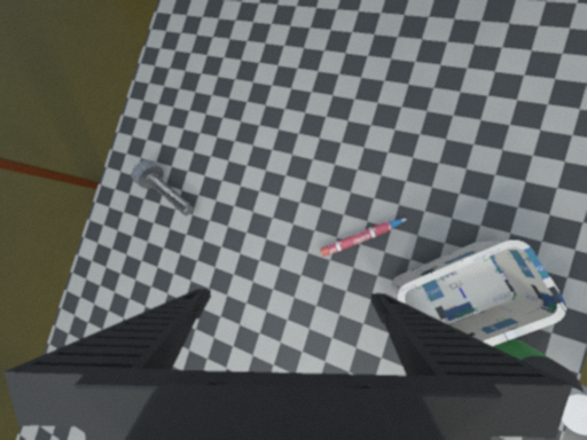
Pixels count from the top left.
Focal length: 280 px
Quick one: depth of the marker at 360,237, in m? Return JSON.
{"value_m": 0.396}
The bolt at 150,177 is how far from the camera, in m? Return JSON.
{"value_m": 0.472}
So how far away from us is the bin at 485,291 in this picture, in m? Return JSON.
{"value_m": 0.361}
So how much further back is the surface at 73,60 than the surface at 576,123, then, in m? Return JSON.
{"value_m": 1.484}
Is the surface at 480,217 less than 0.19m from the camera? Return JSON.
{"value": false}
